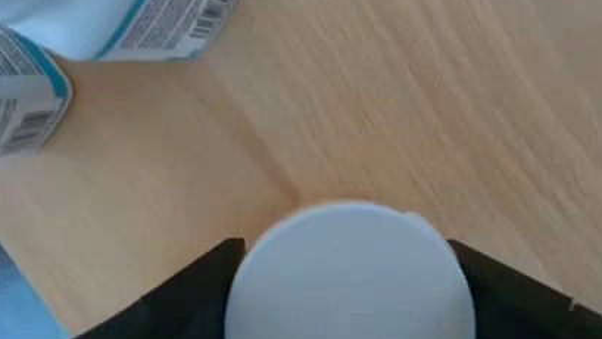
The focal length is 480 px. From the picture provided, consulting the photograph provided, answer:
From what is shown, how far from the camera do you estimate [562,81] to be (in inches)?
5.27

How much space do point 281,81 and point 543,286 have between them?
9.6 cm

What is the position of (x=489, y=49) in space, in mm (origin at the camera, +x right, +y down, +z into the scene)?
(53, -34, 135)

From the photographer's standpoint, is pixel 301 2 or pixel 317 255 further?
pixel 301 2

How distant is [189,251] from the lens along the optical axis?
0.545 ft

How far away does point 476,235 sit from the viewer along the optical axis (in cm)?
14.7

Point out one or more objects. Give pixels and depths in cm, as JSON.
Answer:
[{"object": "white cap", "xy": [346, 301], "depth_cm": 8.5}]

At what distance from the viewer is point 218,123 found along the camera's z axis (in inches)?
6.09

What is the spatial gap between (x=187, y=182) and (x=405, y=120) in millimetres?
74

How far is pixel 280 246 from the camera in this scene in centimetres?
8.5

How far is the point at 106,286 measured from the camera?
0.576ft

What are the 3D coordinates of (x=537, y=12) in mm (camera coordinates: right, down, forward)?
(85, -56, 170)

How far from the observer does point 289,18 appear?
0.144m

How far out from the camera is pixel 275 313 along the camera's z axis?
0.279ft

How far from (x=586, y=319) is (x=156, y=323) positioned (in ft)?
0.194

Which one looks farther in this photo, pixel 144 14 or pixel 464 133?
pixel 464 133

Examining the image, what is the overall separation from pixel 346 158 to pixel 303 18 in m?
0.044

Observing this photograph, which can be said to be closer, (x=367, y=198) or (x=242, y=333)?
(x=242, y=333)
